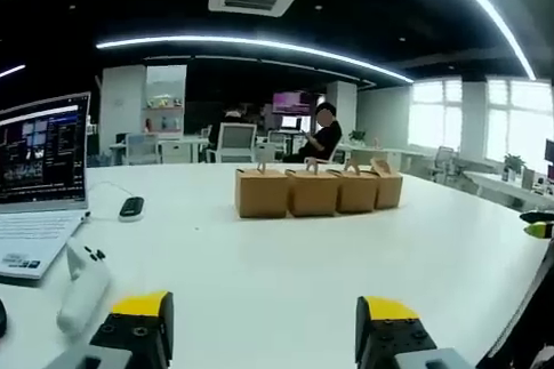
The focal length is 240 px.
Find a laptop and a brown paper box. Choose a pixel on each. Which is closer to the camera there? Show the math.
Laptop: pixel (51, 190), depth ≈ 37.2 cm
Brown paper box: pixel (262, 190), depth ≈ 47.4 cm
Compare the depths: 37.2 < 47.4
Closer: laptop
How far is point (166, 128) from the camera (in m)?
3.775
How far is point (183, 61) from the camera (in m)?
4.690
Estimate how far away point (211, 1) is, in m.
2.138
